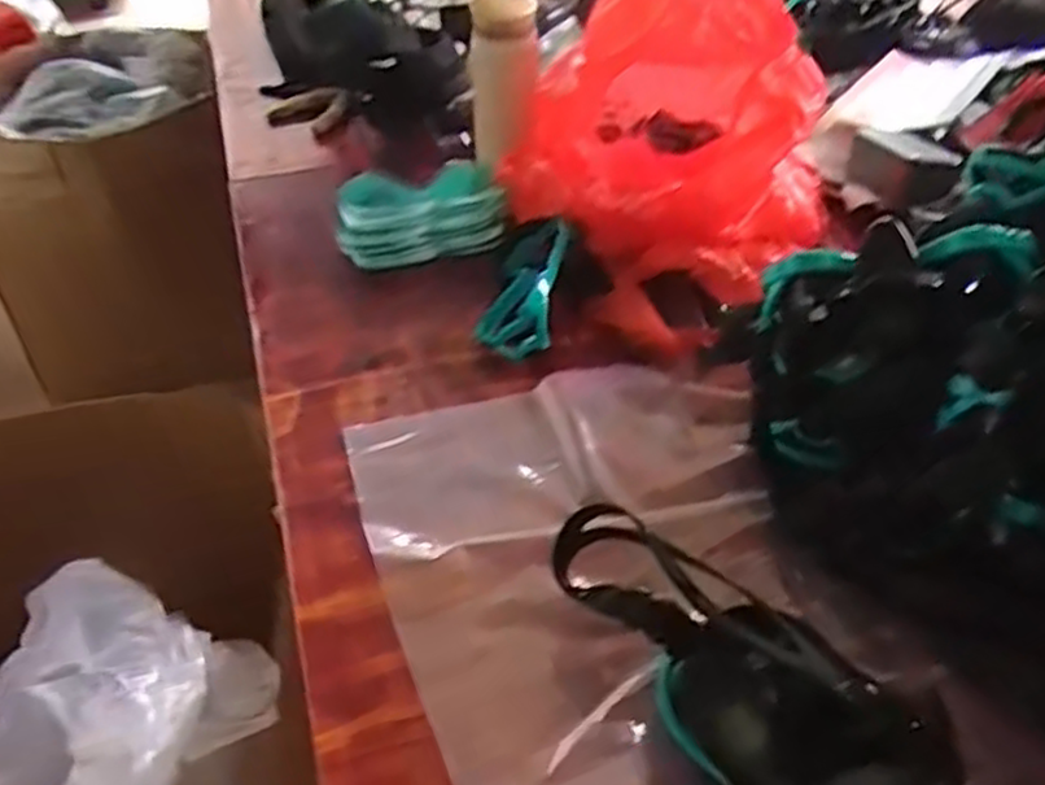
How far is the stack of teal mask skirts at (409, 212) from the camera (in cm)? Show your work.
Endpoints: (336, 225), (505, 205)
Actual size ≈ 16.8 cm
Size in pixels = √((505 − 336)² + (225 − 205)²) = 170 px
Focal length ≈ 870 px
Distance = focal length × actual size ÷ size in pixels = 870 × 16.8 ÷ 170 = 86.0 cm
